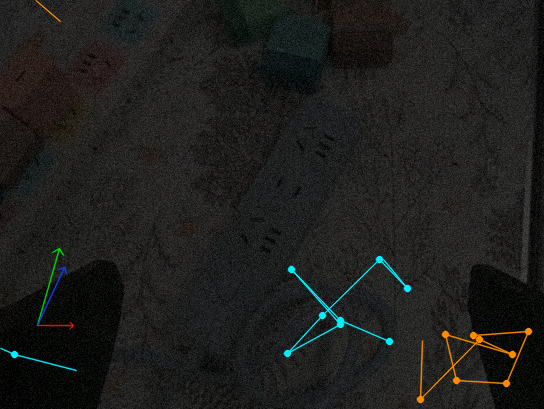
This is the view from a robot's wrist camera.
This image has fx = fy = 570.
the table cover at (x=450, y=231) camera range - 364 mm
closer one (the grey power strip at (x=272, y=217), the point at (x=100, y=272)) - the point at (x=100, y=272)
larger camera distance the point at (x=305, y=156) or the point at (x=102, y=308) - the point at (x=305, y=156)
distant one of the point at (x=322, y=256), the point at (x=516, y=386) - the point at (x=322, y=256)
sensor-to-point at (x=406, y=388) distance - 339 mm
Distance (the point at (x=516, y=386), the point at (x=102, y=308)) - 94 mm
